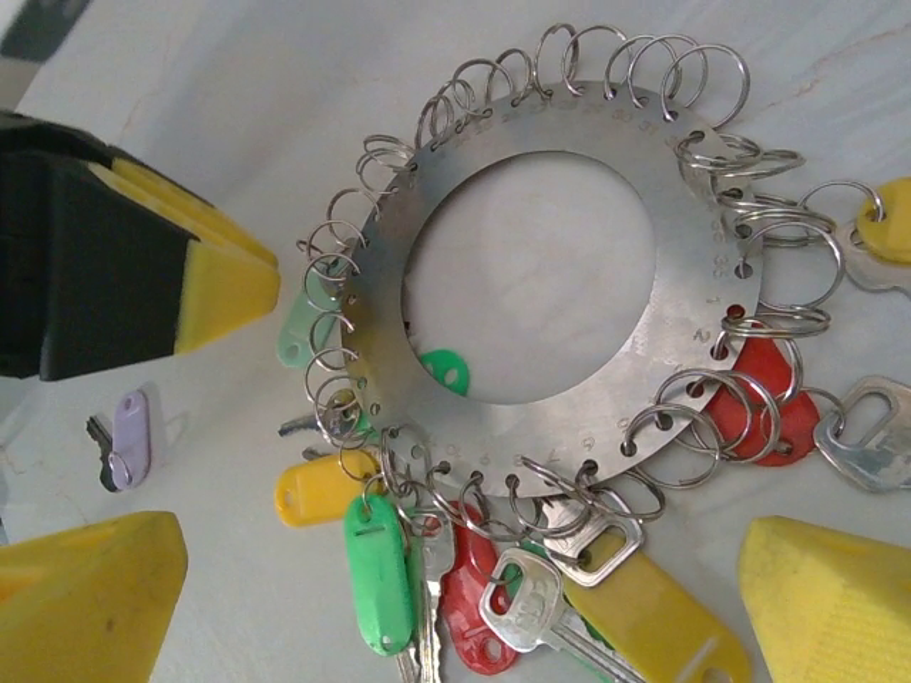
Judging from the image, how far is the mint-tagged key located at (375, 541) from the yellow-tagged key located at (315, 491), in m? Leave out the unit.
0.033
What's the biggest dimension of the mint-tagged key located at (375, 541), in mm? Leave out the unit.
48
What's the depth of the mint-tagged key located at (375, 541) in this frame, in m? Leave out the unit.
0.178
